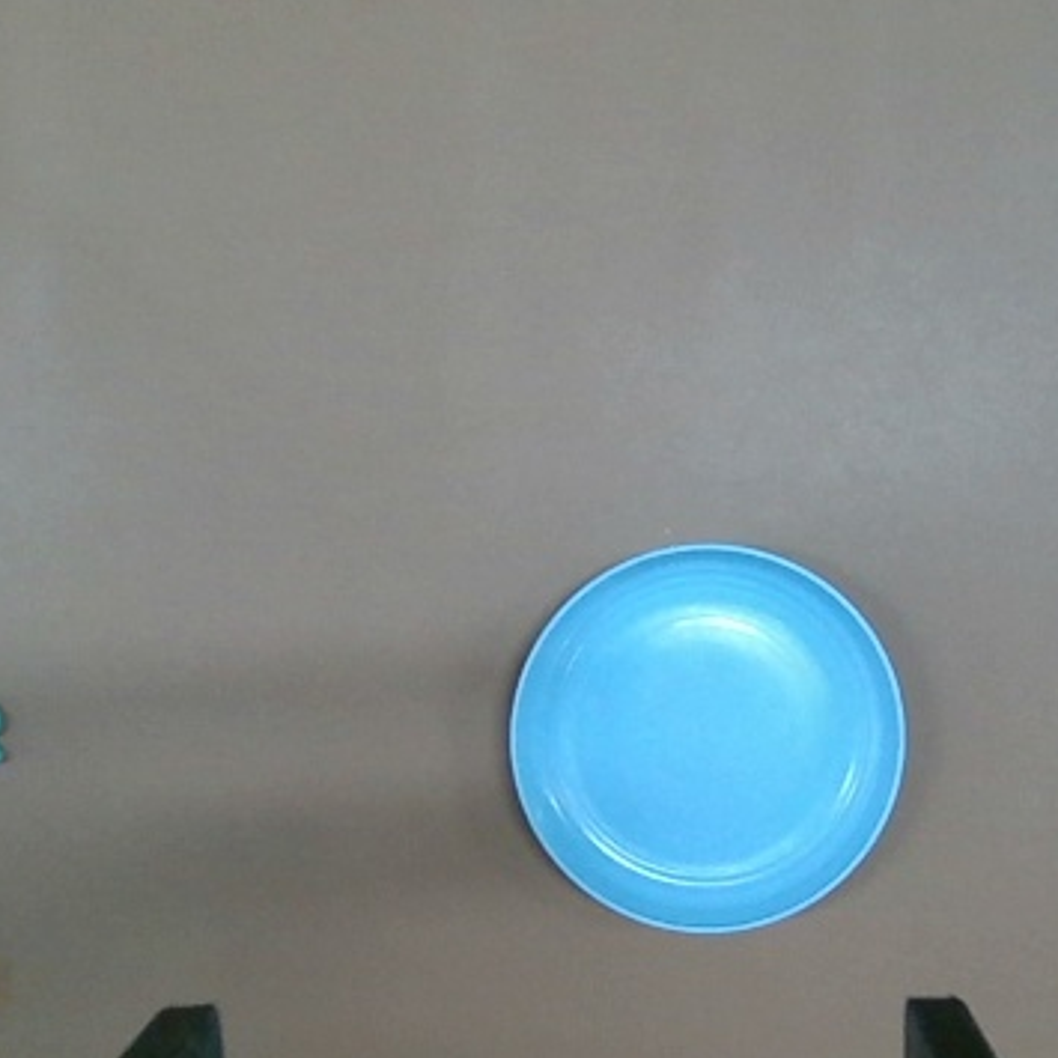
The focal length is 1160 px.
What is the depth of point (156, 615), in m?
0.606
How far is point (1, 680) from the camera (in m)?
0.611
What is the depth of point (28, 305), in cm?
59.7
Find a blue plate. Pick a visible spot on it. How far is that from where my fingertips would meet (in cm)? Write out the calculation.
Where the fingertips would meet: pixel (568, 1017), depth ≈ 16.4 cm
Blue plate: pixel (707, 734), depth ≈ 59.9 cm
Forward = object depth - fingertip depth = 59.9 - 16.4 = 43.5 cm
Right of the fingertips ≈ 4.3 cm
Down from the fingertips ≈ 1.1 cm
Total distance = √(forward² + right² + down²) = √(43.5² + 4.3² + 1.1²) = 43.7 cm
